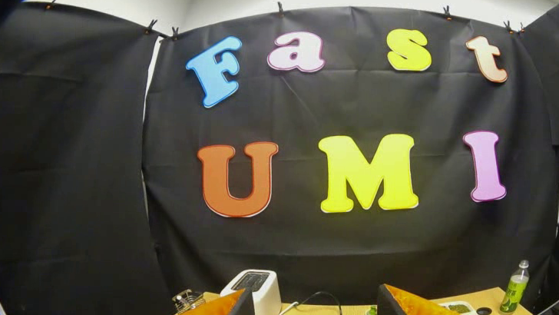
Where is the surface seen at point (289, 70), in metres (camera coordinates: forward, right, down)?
(0.852, 0.028, -0.365)

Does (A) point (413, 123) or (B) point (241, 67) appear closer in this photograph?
(A) point (413, 123)

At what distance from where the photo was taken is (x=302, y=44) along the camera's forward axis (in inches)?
33.65

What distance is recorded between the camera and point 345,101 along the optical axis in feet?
2.601

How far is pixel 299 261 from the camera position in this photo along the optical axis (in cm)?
73.3

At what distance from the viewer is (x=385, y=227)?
68.9cm

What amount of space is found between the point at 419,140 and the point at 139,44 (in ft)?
3.986

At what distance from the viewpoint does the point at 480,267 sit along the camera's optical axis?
1.877 ft

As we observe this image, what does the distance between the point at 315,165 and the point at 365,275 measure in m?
0.446

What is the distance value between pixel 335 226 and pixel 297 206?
142mm

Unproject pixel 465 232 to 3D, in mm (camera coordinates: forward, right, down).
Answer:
(611, 620, 274)

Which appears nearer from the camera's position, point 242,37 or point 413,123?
point 413,123

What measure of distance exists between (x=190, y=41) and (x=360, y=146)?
3.044ft

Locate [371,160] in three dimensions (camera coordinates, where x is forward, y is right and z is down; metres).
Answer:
(0.747, 0.293, 0.009)

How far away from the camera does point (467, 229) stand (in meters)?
0.611

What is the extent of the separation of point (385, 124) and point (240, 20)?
0.804 metres

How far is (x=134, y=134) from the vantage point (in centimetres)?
83.9

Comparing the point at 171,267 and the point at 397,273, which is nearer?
the point at 397,273

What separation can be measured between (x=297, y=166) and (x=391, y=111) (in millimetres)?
381

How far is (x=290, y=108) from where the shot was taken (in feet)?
2.735

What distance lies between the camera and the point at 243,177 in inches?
32.83
